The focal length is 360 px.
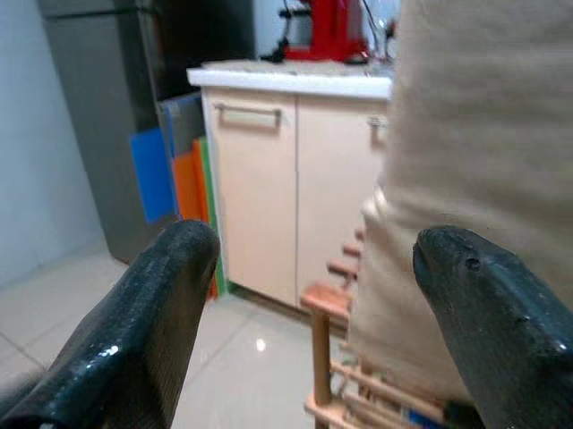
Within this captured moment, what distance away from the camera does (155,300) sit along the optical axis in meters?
0.064

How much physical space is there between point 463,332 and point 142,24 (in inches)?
42.68

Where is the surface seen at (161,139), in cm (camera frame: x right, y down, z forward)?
(-35.5, -19.9, 102.4)

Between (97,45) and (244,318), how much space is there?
94.1 centimetres

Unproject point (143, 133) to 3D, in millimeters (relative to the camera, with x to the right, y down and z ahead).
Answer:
(-394, -210, 992)

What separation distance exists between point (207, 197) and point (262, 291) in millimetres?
358

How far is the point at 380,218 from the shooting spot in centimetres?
26.4

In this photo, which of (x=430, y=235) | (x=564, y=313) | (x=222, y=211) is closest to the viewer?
(x=564, y=313)

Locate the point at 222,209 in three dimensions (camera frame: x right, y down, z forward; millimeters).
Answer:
(-199, -1, 1119)

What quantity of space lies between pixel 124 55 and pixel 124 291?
1.111m

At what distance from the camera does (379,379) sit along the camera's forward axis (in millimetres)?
473

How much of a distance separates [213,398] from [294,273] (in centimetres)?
39.1

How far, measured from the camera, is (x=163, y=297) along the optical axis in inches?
2.59

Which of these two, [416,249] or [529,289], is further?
[416,249]

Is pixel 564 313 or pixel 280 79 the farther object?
pixel 280 79

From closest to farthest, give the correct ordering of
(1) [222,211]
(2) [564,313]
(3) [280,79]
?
1. (2) [564,313]
2. (3) [280,79]
3. (1) [222,211]

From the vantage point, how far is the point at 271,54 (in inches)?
41.77

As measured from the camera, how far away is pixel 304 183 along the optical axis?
0.928 m

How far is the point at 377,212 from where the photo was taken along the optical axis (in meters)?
0.268

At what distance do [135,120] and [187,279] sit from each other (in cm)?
111.4

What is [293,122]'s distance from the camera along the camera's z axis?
882 mm

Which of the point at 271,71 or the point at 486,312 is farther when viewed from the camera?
the point at 271,71

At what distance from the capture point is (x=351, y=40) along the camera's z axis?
1.053m
